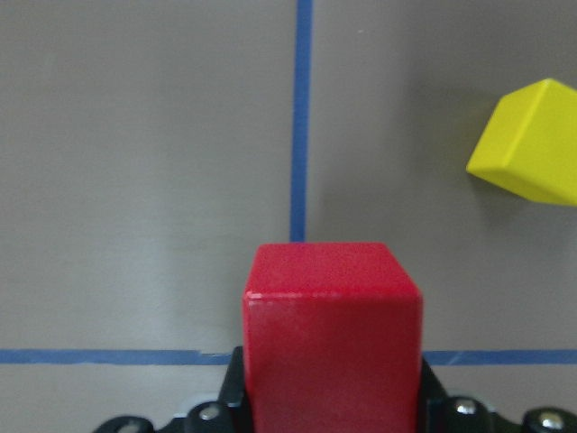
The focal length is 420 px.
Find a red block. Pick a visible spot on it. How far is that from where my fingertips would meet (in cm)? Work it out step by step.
Where the fingertips would meet: at (323, 368), depth ≈ 16.0 cm
Red block: at (334, 310), depth ≈ 13.4 cm
Forward = object depth - fingertip depth = 13.4 - 16.0 = -2.6 cm
Right of the fingertips ≈ 0.1 cm
Down from the fingertips ≈ -2.8 cm
Distance = √(forward² + right² + down²) = √((-2.6)² + 0.1² + (-2.8)²) = 3.8 cm
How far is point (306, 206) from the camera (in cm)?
26.4
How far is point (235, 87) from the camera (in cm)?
25.7
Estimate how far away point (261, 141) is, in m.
0.260
